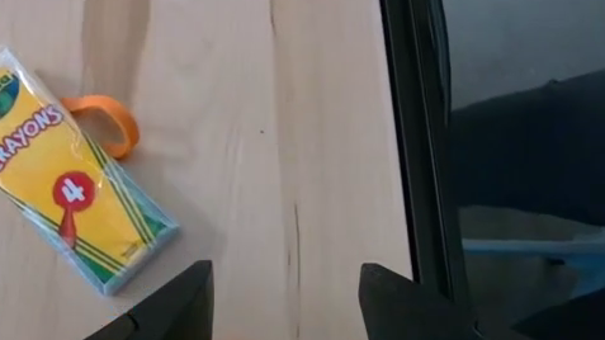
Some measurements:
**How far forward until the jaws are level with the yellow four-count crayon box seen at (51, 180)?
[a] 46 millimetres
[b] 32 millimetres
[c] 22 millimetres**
[a] 46 millimetres

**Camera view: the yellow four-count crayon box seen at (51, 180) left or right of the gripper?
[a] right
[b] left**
[b] left

